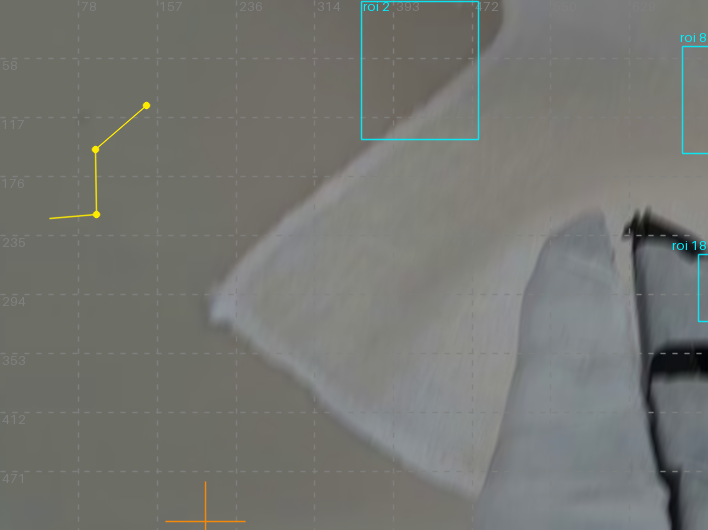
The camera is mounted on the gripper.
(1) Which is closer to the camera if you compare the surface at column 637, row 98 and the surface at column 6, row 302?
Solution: the surface at column 637, row 98
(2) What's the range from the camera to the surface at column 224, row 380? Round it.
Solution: about 9 inches
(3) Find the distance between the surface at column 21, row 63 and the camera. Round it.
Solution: about 10 inches
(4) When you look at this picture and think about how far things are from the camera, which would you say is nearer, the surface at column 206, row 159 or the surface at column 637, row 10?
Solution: the surface at column 637, row 10
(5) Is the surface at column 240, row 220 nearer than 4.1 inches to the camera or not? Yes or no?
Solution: no
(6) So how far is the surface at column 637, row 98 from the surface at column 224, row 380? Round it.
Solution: about 5 inches
